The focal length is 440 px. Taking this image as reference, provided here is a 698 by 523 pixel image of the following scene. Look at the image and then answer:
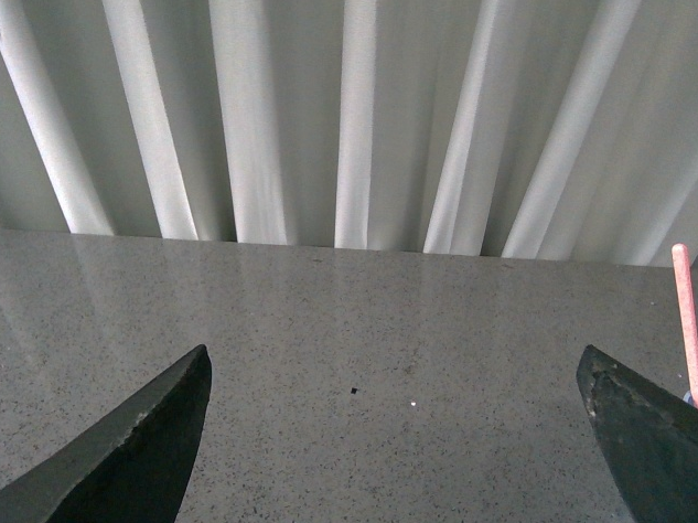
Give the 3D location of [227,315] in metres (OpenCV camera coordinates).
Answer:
(-0.147, 0.065, 0.532)

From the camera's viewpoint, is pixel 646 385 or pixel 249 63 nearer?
pixel 646 385

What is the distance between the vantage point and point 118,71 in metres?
0.557

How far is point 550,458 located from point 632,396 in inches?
13.97

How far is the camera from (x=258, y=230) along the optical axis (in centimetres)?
66.5

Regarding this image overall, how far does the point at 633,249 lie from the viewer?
67.1cm

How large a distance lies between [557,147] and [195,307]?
0.499m

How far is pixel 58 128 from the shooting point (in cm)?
58.7

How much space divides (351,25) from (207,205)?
326 mm

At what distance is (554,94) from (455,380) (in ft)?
1.261

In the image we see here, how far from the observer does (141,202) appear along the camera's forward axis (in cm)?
67.6

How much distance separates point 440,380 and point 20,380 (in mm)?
423

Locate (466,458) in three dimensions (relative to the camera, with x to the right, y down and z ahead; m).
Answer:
(0.102, 0.170, 0.376)

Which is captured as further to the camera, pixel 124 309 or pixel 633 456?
pixel 124 309

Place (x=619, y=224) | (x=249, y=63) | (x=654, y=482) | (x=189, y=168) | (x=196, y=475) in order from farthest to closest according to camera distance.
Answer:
1. (x=619, y=224)
2. (x=189, y=168)
3. (x=249, y=63)
4. (x=196, y=475)
5. (x=654, y=482)

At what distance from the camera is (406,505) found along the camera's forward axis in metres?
0.338

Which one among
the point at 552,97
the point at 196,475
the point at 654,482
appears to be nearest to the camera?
the point at 654,482

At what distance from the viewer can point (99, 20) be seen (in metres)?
0.528

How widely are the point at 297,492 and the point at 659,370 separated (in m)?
0.412

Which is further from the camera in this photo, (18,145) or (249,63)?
(18,145)

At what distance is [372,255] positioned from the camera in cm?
66.5

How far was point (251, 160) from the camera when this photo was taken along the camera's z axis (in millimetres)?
593

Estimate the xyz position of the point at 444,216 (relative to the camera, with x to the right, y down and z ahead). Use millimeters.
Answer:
(137, -64, 631)
